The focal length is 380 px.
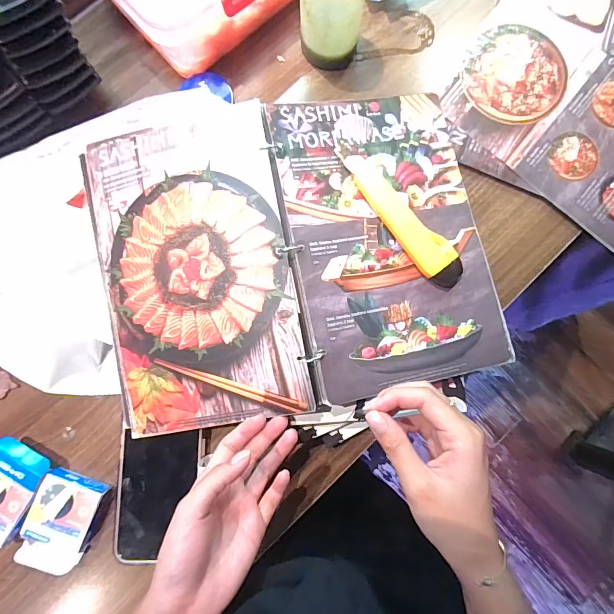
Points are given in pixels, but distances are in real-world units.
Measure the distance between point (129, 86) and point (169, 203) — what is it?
0.20m

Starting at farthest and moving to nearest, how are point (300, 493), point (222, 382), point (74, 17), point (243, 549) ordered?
point (74, 17) > point (300, 493) > point (222, 382) > point (243, 549)

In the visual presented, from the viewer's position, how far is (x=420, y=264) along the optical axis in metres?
0.36

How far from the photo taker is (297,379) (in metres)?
0.34

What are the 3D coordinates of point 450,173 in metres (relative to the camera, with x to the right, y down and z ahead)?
(0.151, -0.140, 0.394)

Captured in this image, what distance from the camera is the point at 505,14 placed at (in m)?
0.46

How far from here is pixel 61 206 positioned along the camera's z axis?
38.8 centimetres

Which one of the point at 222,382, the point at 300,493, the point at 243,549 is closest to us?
the point at 243,549

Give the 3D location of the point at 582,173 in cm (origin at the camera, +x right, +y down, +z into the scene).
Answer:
(31.5, -15.3, 42.4)

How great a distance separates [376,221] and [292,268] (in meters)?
0.10

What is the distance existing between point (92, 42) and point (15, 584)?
60.2 cm

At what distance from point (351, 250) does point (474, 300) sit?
13.2 centimetres

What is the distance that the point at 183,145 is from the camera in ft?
1.23

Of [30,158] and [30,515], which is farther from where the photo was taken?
[30,158]

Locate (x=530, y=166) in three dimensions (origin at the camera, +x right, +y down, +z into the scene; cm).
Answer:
(25.8, -16.2, 42.7)

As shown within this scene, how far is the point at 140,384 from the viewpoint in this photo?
0.38 m

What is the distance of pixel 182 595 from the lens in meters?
0.26

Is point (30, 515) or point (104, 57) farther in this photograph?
point (104, 57)

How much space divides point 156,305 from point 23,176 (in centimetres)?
19.0

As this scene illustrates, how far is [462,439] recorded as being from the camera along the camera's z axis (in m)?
0.25

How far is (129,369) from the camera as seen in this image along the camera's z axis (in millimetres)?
379

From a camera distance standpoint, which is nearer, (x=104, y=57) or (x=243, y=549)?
(x=243, y=549)

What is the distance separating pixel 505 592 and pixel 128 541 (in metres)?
0.34
